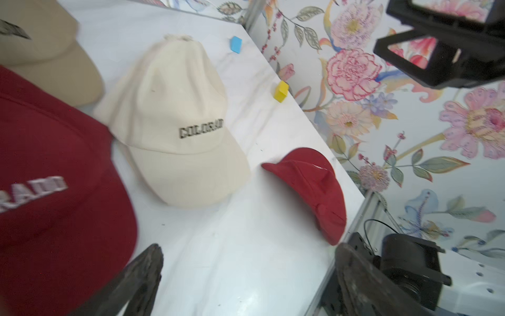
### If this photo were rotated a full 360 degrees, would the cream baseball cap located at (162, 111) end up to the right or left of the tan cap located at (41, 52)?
right

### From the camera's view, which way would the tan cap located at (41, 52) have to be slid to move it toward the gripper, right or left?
right

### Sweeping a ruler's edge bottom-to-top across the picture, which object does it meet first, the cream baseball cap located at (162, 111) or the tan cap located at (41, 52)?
the cream baseball cap

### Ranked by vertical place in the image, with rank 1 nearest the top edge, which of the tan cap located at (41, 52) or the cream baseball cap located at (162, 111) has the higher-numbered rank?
the cream baseball cap

